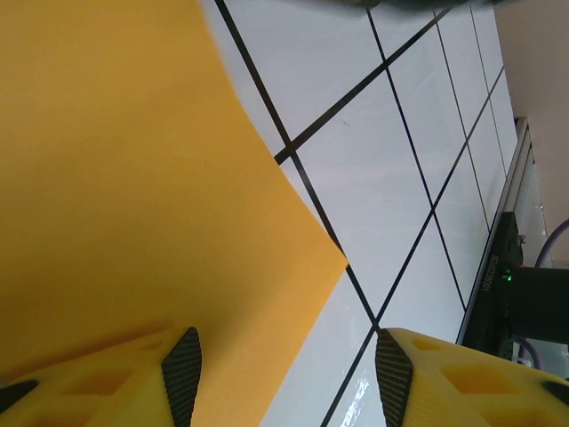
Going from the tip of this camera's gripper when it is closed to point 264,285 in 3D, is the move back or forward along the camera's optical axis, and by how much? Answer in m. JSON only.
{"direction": "forward", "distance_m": 0.031}

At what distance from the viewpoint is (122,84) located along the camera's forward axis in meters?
0.091

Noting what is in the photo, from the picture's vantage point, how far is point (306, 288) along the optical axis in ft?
0.460

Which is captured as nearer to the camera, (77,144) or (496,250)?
(77,144)

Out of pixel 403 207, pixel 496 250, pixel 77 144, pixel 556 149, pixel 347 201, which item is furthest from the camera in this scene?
pixel 556 149

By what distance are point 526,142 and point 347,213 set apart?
0.469 metres

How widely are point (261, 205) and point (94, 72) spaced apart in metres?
0.063

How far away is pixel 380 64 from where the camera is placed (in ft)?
0.629

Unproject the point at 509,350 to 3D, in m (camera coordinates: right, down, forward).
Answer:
(0.201, 0.120, 0.309)

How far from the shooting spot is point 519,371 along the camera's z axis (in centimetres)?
6.7

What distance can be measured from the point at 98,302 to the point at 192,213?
0.114 feet

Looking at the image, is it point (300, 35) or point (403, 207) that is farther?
point (403, 207)

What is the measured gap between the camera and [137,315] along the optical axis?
9.2 centimetres

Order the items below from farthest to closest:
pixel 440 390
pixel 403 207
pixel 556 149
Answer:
pixel 556 149, pixel 403 207, pixel 440 390

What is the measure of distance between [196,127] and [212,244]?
3.6cm

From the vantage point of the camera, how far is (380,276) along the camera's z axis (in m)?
0.183

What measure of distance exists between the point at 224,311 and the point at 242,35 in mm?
94

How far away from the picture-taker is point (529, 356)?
339 millimetres

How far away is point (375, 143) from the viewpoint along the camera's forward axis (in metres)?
0.185

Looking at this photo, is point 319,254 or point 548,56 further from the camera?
point 548,56

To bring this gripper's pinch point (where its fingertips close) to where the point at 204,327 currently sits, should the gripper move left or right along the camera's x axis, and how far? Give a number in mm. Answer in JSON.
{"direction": "left", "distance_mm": 25}

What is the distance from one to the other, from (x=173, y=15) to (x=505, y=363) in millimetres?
122

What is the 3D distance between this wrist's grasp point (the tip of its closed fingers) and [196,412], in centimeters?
3.7

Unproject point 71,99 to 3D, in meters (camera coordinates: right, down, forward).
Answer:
(-0.050, -0.028, 0.082)

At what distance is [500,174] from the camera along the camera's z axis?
37.6 centimetres

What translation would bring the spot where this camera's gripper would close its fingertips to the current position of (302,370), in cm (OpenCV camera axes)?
(0.6, 2.6, 4.3)

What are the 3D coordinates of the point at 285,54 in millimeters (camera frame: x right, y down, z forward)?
(1, -63, 137)
